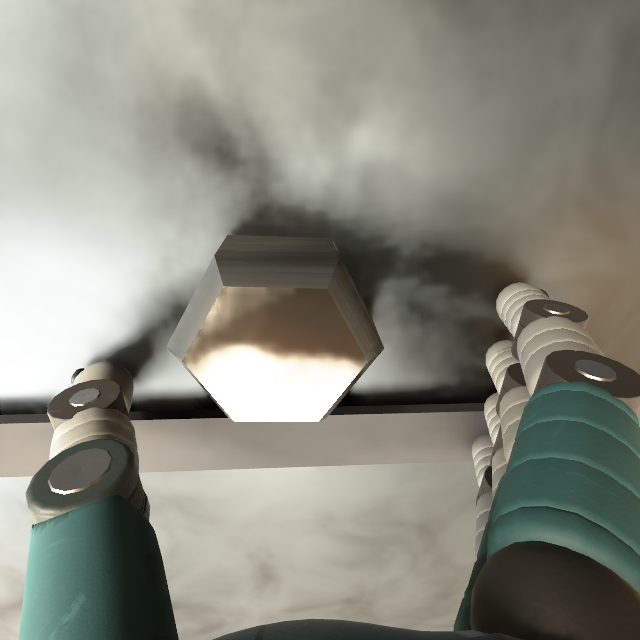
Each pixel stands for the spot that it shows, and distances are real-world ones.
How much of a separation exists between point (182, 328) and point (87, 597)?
0.211 ft

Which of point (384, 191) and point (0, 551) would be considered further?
point (0, 551)

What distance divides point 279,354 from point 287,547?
6.07 inches

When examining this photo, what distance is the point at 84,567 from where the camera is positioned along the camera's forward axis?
0.07 m

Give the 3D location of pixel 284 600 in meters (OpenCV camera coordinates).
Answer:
(-0.023, 0.182, 0.231)

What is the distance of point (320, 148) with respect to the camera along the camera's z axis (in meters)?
0.11

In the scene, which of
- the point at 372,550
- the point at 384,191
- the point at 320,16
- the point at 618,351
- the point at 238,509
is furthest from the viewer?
the point at 372,550

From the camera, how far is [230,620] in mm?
239

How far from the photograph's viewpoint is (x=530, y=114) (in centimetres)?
10.8

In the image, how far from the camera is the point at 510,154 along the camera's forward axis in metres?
0.11

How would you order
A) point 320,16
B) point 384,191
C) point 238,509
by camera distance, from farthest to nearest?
point 238,509 → point 384,191 → point 320,16

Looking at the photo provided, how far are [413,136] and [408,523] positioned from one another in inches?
7.65

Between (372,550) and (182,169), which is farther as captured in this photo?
(372,550)

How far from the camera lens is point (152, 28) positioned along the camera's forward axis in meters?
0.09

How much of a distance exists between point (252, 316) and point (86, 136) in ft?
0.23

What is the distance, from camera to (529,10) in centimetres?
9.6

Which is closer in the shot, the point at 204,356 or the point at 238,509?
the point at 204,356

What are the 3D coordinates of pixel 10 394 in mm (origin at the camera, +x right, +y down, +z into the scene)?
(-125, 30, 144)

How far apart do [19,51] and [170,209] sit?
5.1 centimetres

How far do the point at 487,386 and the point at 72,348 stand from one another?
170 millimetres

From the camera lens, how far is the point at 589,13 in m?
0.10

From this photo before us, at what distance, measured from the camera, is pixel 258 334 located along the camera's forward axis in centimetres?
10.4

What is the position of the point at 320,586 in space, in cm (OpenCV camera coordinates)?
(0.0, 16.9, 22.6)
